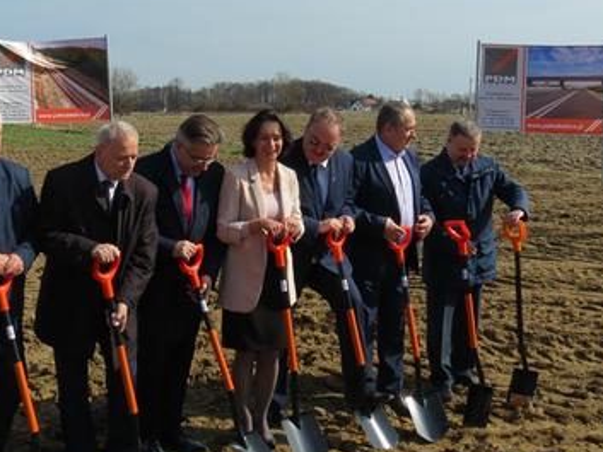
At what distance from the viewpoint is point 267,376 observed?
4710 millimetres

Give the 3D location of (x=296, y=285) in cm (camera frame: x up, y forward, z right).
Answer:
(-35, 502, -3)

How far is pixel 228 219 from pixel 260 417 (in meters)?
1.15

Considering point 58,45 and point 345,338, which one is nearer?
point 345,338

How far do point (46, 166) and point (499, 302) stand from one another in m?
15.2

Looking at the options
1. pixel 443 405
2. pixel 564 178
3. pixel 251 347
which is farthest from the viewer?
pixel 564 178

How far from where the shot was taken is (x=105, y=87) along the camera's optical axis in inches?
452

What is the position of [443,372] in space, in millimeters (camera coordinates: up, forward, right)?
(-956, 5657, 921)

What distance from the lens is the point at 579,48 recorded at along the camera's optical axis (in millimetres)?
14967

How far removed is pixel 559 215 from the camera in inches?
505

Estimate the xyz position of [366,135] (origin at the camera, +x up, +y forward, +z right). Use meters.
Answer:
(3.64, 34.43, 2.60)

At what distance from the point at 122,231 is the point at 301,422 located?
1489 millimetres

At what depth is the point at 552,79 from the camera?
15.1m

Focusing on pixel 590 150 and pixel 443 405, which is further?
pixel 590 150

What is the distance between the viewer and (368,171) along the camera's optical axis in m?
5.23

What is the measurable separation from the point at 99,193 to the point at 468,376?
296 centimetres

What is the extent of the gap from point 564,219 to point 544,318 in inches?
215

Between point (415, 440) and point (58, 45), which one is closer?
point (415, 440)

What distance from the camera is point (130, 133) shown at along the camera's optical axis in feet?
12.9

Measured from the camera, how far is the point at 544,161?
21823 mm

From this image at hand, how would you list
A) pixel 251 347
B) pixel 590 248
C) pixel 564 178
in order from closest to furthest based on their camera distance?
pixel 251 347 < pixel 590 248 < pixel 564 178

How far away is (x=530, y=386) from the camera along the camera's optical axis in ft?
17.5

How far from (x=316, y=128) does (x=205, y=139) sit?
879mm
